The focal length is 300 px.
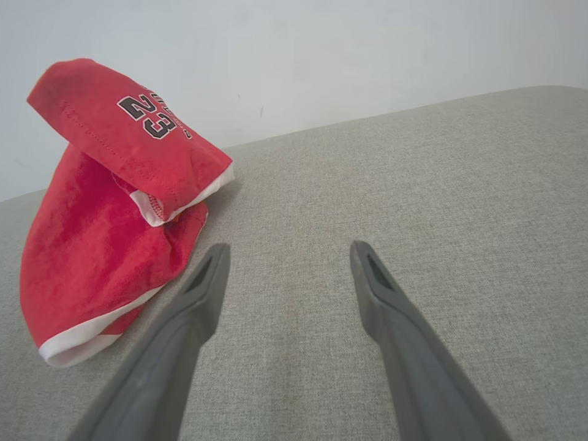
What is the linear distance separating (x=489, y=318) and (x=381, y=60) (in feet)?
1.698

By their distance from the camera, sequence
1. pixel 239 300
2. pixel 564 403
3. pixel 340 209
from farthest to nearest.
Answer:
pixel 340 209, pixel 239 300, pixel 564 403

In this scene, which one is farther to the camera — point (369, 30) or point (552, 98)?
point (369, 30)

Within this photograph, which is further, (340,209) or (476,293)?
(340,209)

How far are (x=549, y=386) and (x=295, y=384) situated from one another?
0.123 m

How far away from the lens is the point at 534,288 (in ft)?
0.529

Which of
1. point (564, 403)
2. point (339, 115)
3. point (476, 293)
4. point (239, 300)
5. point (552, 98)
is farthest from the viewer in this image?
point (339, 115)

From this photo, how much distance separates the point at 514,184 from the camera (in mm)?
229

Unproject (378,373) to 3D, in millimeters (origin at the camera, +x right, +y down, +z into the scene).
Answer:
(45, 80, 149)

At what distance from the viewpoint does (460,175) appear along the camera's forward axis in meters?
0.252

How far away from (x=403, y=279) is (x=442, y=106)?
0.321m

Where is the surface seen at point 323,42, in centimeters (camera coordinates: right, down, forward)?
(5.1, -30.9, 53.6)

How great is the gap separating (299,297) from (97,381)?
5.52 inches

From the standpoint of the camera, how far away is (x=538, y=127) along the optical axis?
296 mm

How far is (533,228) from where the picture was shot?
19.2 centimetres

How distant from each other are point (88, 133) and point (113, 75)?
5.4 cm

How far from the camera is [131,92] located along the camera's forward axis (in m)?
0.233

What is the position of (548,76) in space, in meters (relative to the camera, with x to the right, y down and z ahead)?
(0.461, -0.263, 0.529)

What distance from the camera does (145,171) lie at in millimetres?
216

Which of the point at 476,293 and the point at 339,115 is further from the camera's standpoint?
the point at 339,115

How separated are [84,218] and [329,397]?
0.199 meters

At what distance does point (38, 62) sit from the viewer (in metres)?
0.577

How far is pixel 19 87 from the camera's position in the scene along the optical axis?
60.5cm
